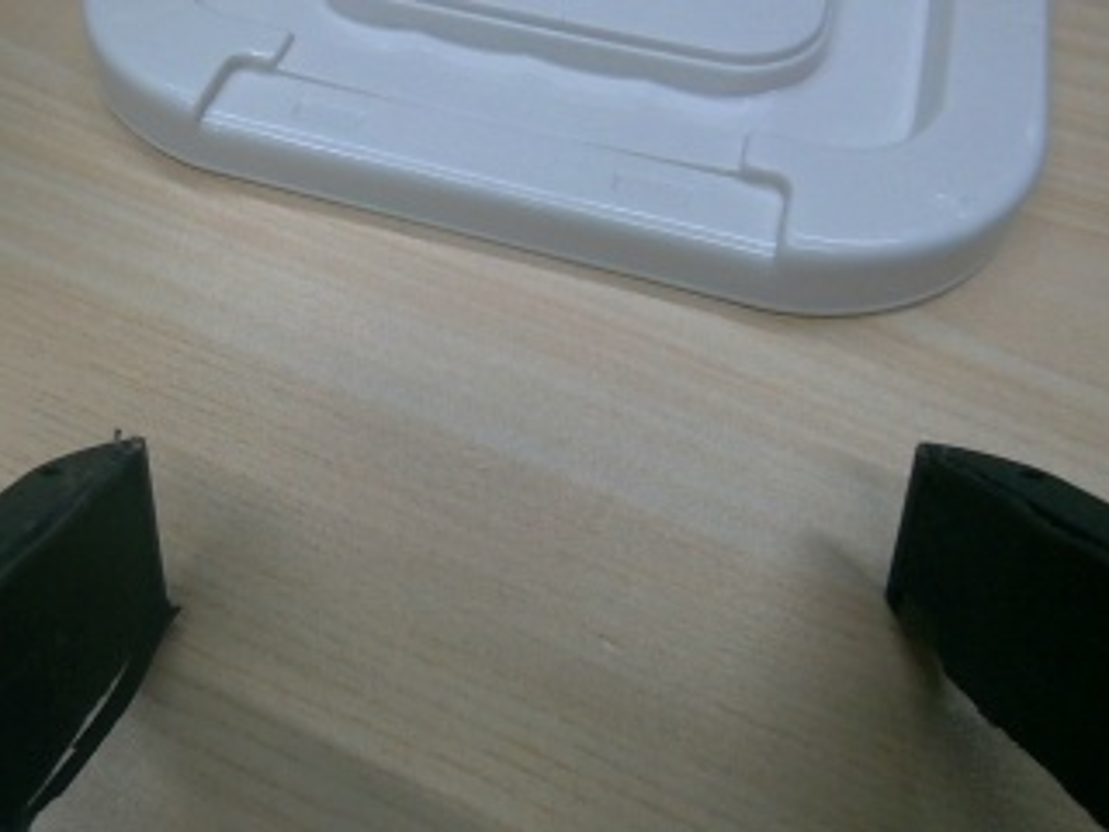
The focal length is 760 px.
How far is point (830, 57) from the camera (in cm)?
13.3
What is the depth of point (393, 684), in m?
0.092
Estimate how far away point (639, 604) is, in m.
0.096
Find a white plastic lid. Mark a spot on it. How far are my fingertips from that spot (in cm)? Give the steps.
Where the fingertips would meet: pixel (515, 459), depth ≈ 11.2 cm
White plastic lid: pixel (771, 154), depth ≈ 11.5 cm
Forward = object depth - fingertip depth = 11.5 - 11.2 = 0.3 cm
Right of the fingertips ≈ 3.9 cm
Down from the fingertips ≈ -4.7 cm
Straight-line distance = √(forward² + right² + down²) = √(0.3² + 3.9² + (-4.7)²) = 6.1 cm
